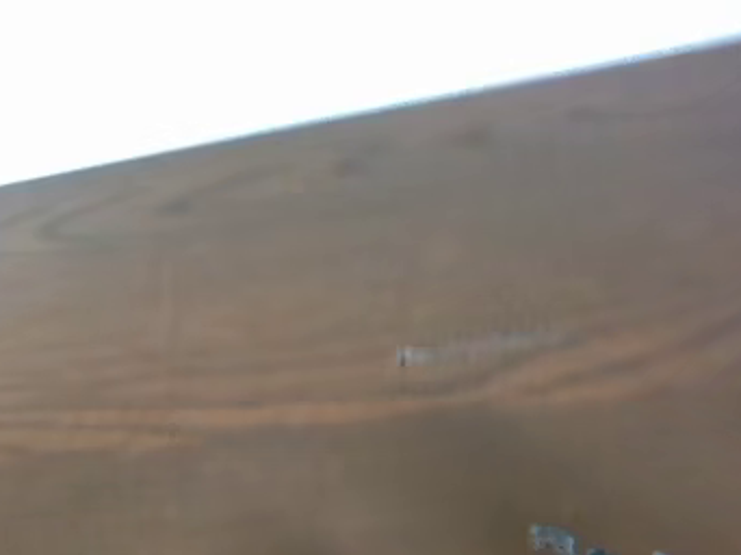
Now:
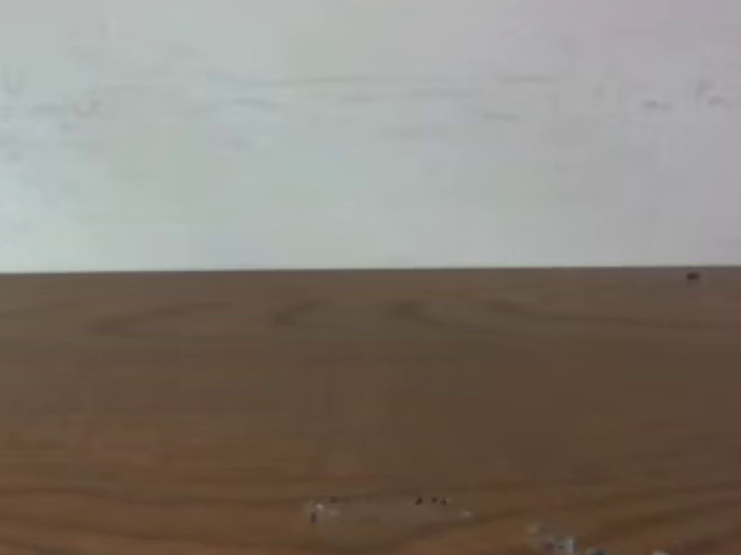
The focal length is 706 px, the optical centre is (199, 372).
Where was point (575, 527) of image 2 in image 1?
[669, 336]
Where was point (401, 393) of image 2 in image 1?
[479, 226]
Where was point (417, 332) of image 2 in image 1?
[490, 159]
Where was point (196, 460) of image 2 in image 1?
[281, 326]
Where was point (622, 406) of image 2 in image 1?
[720, 202]
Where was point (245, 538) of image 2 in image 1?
[339, 392]
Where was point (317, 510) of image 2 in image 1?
[405, 356]
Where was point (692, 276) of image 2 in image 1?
out of view
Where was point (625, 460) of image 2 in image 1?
[723, 259]
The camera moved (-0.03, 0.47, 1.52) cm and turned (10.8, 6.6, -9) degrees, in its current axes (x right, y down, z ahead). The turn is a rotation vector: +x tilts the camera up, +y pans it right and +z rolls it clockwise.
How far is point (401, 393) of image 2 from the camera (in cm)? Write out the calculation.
Match in image 1: (479, 226)
Lens distortion: small
Without the rotation = (479, 226) rotated by (-10.8, -6.6, 9) degrees = (393, 400)
Disparity in x = 393 − 401 = -8 px, too small to triangulate
Depth ≈ 44.2 cm
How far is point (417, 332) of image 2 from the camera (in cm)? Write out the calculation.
Match in image 1: (490, 159)
Lens distortion: small
Without the rotation = (490, 159) rotated by (-10.8, -6.6, 9) degrees = (409, 341)
Disparity in y = 341 − 332 = 9 px, too small to triangulate
Depth ≈ 50.7 cm
